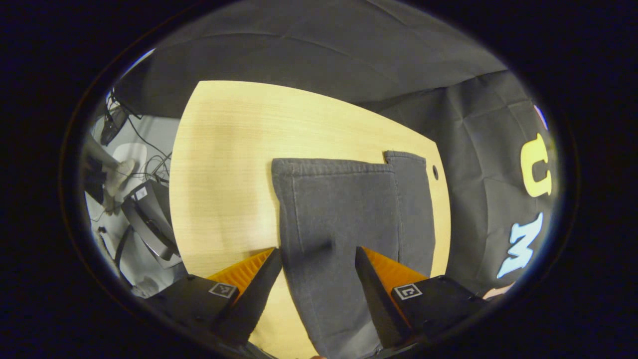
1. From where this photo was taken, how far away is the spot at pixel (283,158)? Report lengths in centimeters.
About 19.5 cm from the camera.
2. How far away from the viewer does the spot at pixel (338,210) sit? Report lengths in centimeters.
Roughly 21.0 cm from the viewpoint.
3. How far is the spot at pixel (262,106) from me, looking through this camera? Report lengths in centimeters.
20.0 cm, roughly.
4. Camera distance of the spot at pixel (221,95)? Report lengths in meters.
Maybe 0.168 m.
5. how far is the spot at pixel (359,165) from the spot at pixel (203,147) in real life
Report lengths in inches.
Around 9.0 in.
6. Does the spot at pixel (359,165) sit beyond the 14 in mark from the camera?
No
